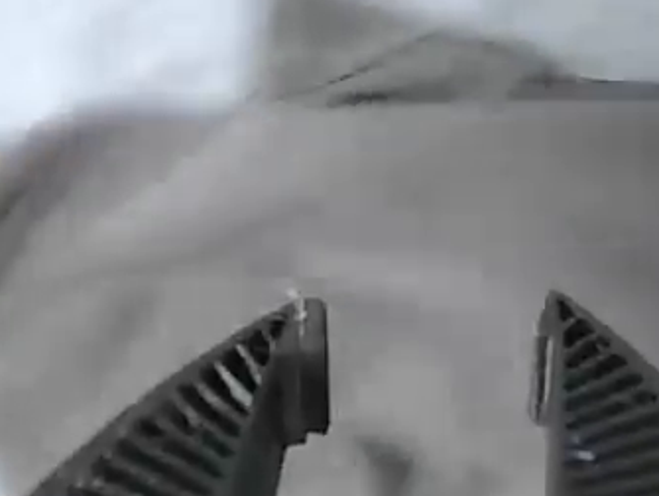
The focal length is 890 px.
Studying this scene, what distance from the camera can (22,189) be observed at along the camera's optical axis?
1.086ft

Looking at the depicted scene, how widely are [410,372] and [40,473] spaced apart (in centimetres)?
13.5

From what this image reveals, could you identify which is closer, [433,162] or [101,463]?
[101,463]

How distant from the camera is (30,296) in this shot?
1.080ft

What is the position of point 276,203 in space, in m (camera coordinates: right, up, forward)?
(-0.019, 0.016, 0.316)

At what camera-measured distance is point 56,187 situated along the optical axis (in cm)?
32.9

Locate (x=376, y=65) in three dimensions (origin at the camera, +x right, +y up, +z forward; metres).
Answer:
(0.017, 0.064, 0.312)

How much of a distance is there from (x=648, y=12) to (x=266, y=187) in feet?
0.477

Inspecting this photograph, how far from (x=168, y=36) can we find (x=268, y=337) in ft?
0.740

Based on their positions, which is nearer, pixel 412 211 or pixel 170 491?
pixel 170 491

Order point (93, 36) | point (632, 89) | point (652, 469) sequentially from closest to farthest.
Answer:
point (652, 469)
point (632, 89)
point (93, 36)

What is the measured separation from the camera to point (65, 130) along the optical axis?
329mm

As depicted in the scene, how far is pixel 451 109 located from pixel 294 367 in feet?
0.663

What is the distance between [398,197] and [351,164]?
0.067ft

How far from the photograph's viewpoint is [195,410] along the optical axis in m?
0.109

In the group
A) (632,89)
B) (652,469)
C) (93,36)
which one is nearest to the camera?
(652,469)

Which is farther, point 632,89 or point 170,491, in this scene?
point 632,89

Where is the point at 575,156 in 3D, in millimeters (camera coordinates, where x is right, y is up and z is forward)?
(84, 31, 300)

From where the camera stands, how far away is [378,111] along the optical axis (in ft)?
1.021

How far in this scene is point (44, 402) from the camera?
327 mm

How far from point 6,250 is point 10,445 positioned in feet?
0.225

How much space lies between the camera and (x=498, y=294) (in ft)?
0.996

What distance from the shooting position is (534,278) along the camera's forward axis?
0.302 m
